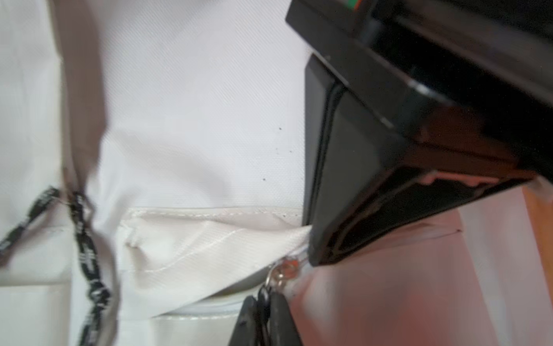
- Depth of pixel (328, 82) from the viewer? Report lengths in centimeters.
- 7.0 cm.
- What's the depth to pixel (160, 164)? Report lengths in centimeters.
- 12.4 cm.
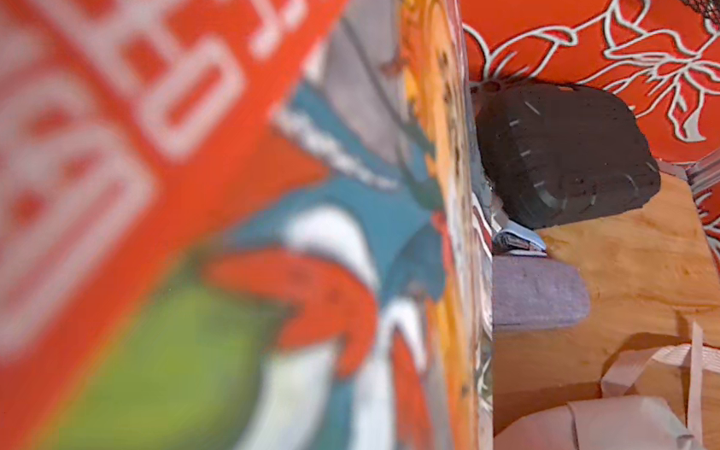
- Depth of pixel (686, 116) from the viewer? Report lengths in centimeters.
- 75.3 cm.
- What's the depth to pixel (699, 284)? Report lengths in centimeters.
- 73.4 cm.
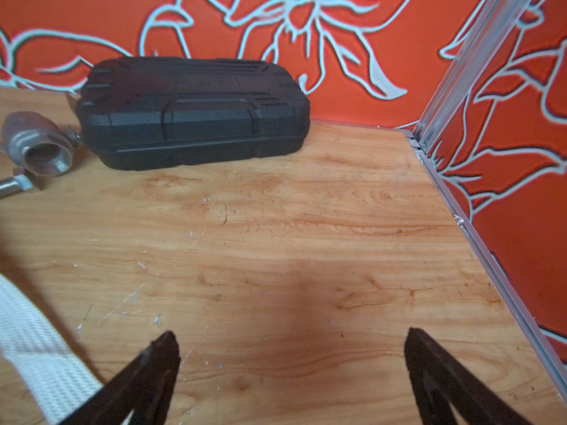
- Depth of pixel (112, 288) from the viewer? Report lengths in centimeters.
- 20.2 cm.
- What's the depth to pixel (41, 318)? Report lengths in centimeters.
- 18.3 cm.
